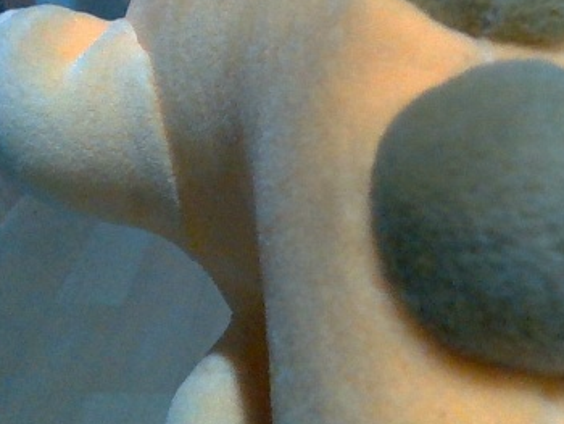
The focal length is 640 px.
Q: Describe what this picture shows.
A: A close-up of a soft, fuzzy yellow-orange plush toy with rounded dark parts on the right and a greyish surface in the background at the lower left.
Q: How far away from the viewer does pixel x=31, y=105 sit?
A: 12 centimeters.
Q: How far does pixel x=189, y=113 lie from the point of view of this shot?
A: 11 centimeters.
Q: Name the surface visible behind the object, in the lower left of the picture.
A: A greyish floor-like surface with pale rectangular patches
Q: Find the depth of the yellow-orange plush animal at pixel x=316, y=182.
A: 6 centimeters.
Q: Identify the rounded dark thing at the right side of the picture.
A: It is a rounded, dark grey-green fuzzy patch or pad.
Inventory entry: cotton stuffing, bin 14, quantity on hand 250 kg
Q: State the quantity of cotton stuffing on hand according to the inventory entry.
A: The quantity of cotton stuffing on hand is 250 kg.
